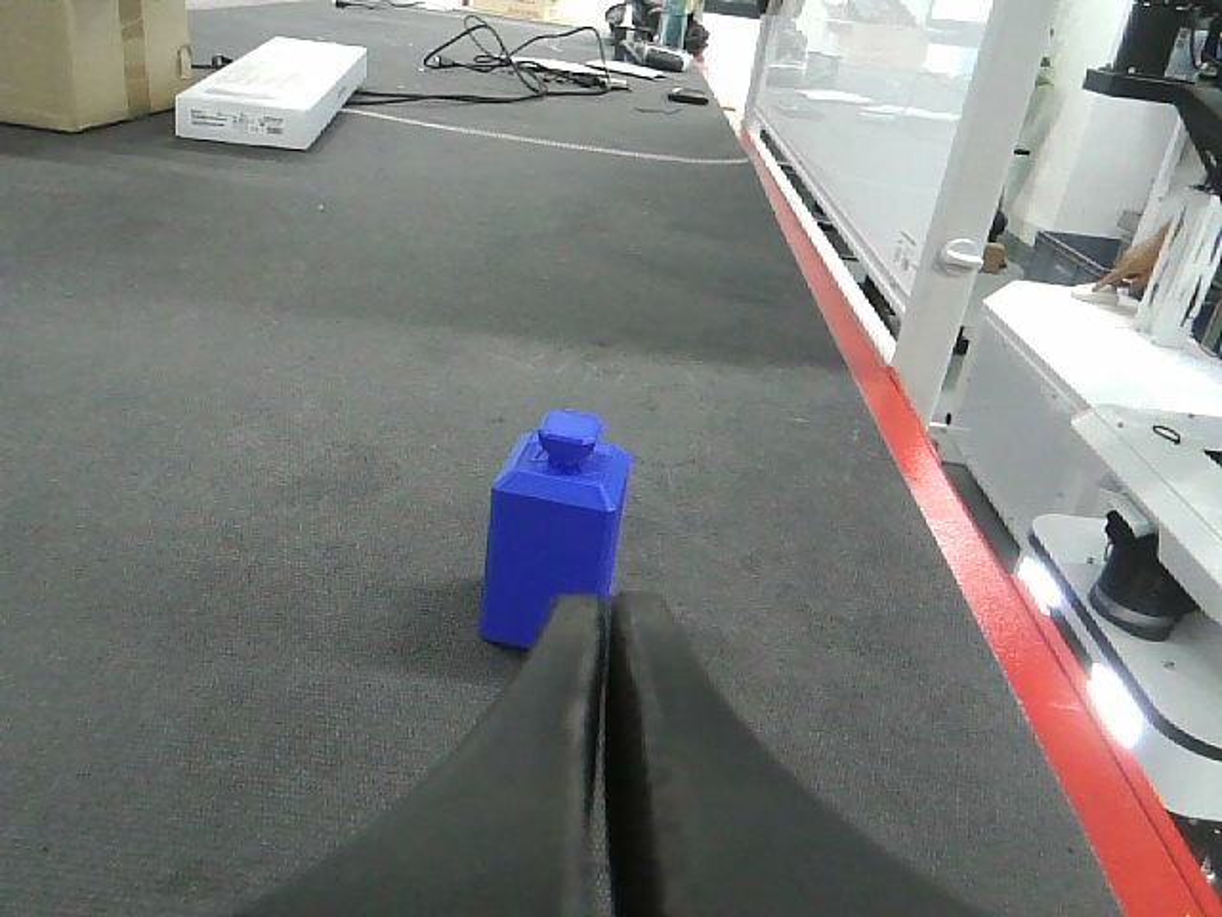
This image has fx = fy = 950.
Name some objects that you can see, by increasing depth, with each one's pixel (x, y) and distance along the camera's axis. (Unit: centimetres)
1. blue plastic block: [556, 509]; 33.0 cm
2. cardboard box: [75, 65]; 95.6 cm
3. white box: [283, 92]; 108.4 cm
4. white box: [1039, 358]; 173.3 cm
5. black cable: [495, 56]; 193.7 cm

